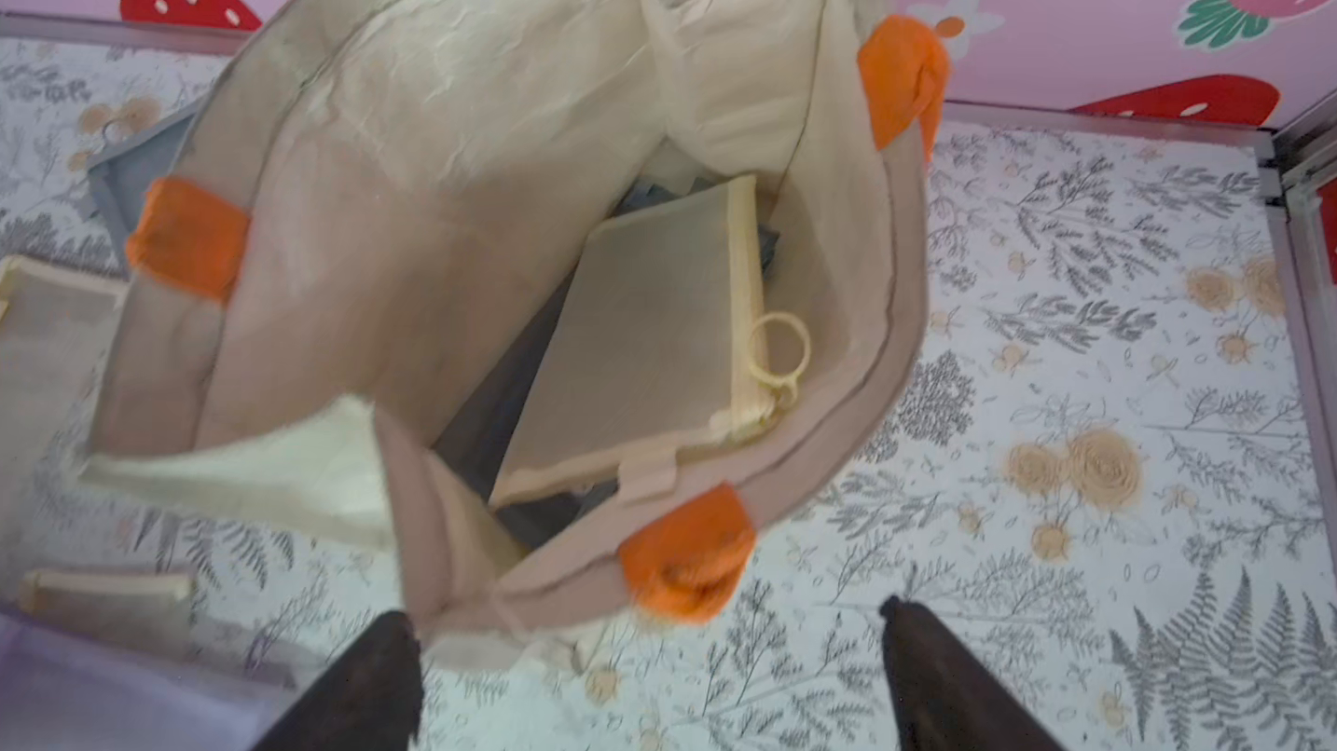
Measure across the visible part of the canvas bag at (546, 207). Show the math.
True size ≈ 27.9 cm
Endpoints: (240, 53), (901, 385)
Size in the image = √((901 − 240)² + (385 − 53)²) = 740 px
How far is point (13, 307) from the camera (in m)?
0.48
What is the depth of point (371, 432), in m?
0.17
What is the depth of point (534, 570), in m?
0.18
